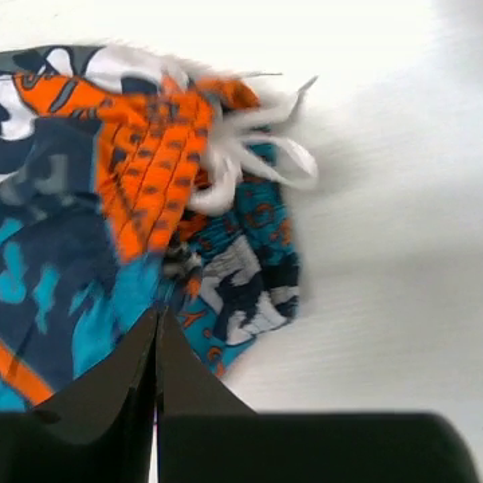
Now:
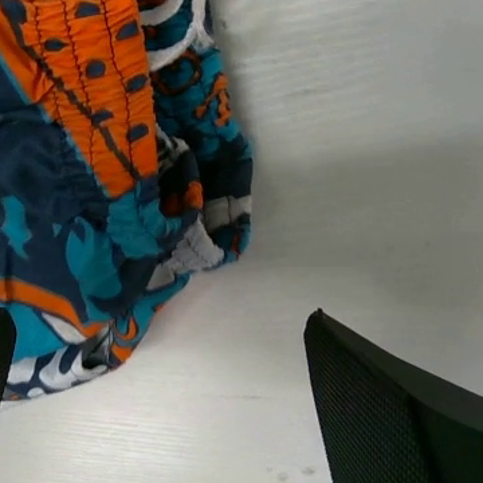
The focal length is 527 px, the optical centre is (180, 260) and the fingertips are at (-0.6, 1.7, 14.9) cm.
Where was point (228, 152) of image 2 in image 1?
[286, 260]
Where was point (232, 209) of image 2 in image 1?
[287, 293]
